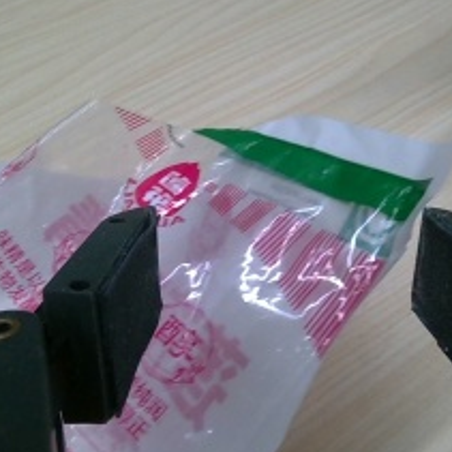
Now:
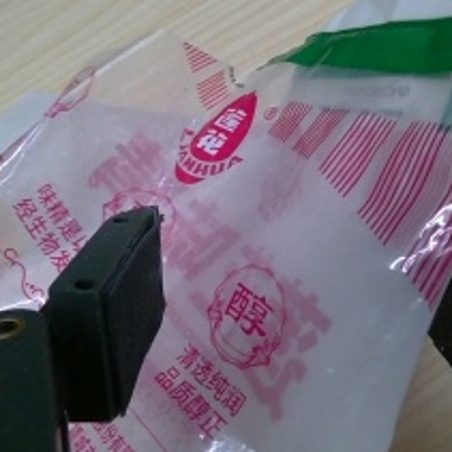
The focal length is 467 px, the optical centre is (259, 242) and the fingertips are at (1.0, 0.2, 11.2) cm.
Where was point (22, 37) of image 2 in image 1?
out of view
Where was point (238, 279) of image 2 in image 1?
[171, 312]
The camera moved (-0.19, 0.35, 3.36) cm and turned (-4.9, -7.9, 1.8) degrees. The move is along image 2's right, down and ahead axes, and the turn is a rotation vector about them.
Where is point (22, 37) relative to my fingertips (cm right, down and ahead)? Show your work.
Match in image 1: out of view, so can't triangulate
Depth ≈ 22.1 cm
Right of the camera = (x − centre x) × depth ÷ focal length = (22 − 259) × 22.1 ÷ 467 = -11.2 cm
Down from the camera = (y − centre y) × depth ÷ focal length = (37 − 242) × 22.1 ÷ 467 = -9.7 cm
From the fingertips = (right, down, depth) − fingertips = (-11.2, -9.7, 22.1) − (1.0, 0.2, 11.2) = (-12.2, -9.9, 10.9) cm
Between the fingers? no
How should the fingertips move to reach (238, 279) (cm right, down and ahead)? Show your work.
Match in image 1: (171, 312)
Lens distortion: small
Corrected for the turn = (171, 312) rotated by (4.9, 7.9, -1.8) degrees = (238, 272)
Parallax in y = 272 − 279 = -7 px, too small to triangulate
Depth ≈ 11.6 cm
Right of the camera = (x − centre x) × depth ÷ focal length = (238 − 259) × 11.6 ÷ 467 = -0.5 cm
Down from the camera = (y − centre y) × depth ÷ focal length = (279 − 242) × 11.6 ÷ 467 = 0.9 cm
From the fingertips = (right, down, depth) − fingertips = (-0.5, 0.9, 11.6) − (1.0, 0.2, 11.2) = (-1.5, 0.7, 0.4) cm
Between the fingers? yes
